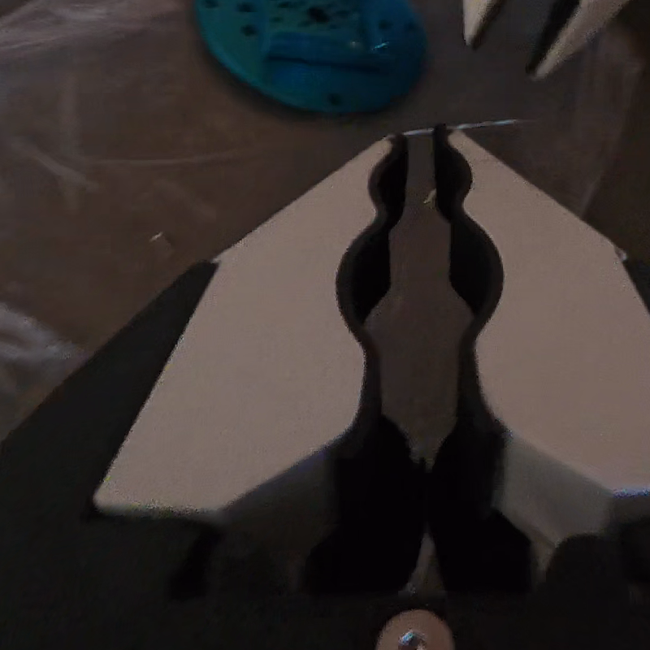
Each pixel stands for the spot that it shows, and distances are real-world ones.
Query: Measure the straight-line distance from the spot at pixel (236,88) to the spot at pixel (623,422).
Result: about 168 mm
Query: I want to know how far the spot at pixel (564,487) is from the camera.
Result: about 68 mm
Query: What's the camera depth reading for the spot at pixel (298,96)?
Result: about 200 mm
Query: Which has more distance from the camera: the spot at pixel (623,422) or the spot at pixel (582,73)?
Result: the spot at pixel (582,73)
Query: What is the depth value of the spot at pixel (496,36)?
Result: about 240 mm
Query: camera to the spot at pixel (236,88) distance pls
Result: about 202 mm
Query: Depth of the spot at pixel (471,627) from the viewer?
Result: about 56 mm
Query: what's the real distance the spot at pixel (564,487) to the spot at pixel (582,73)
Result: about 229 mm
